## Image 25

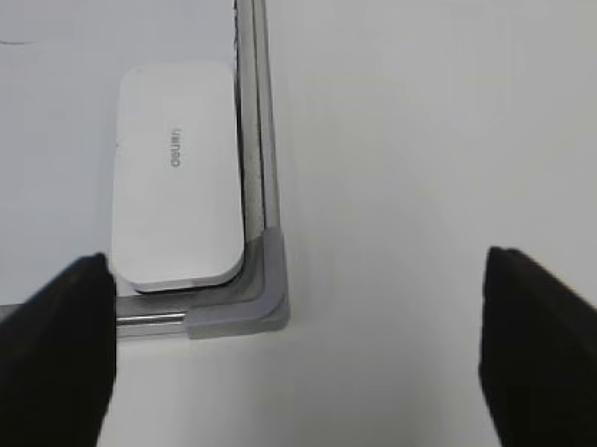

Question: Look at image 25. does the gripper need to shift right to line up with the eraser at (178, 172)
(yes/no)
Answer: No

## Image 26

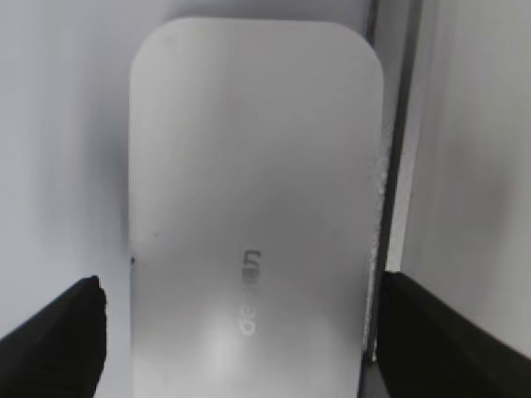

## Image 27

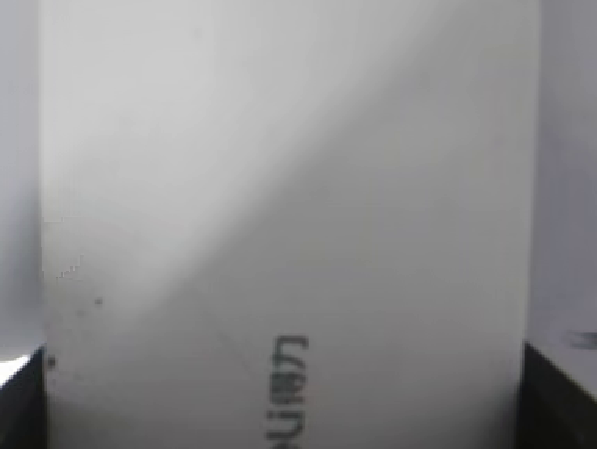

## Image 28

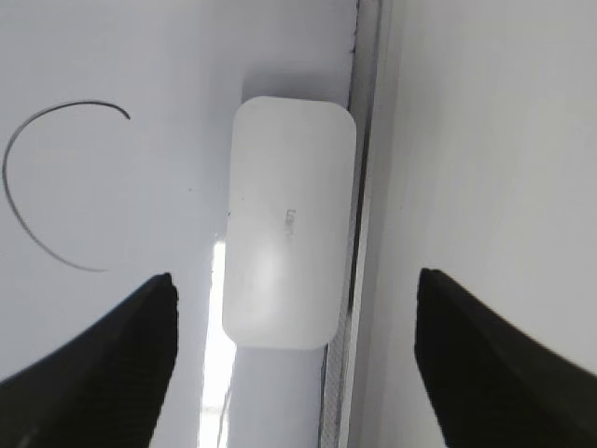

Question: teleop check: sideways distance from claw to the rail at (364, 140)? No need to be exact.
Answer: 0.04 meters right

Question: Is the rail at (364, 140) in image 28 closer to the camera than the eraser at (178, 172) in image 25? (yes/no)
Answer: Yes

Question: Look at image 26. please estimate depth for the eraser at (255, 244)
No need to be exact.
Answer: Approx. 0.12 meters

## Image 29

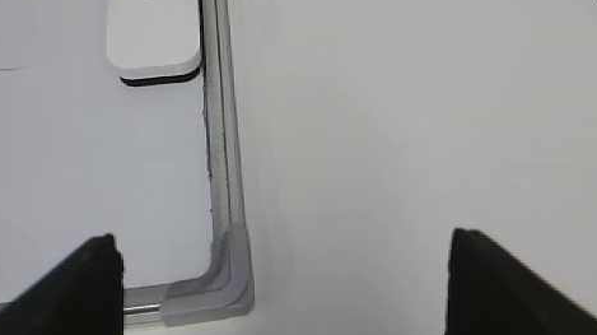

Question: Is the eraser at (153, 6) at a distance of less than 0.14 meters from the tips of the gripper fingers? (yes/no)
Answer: No

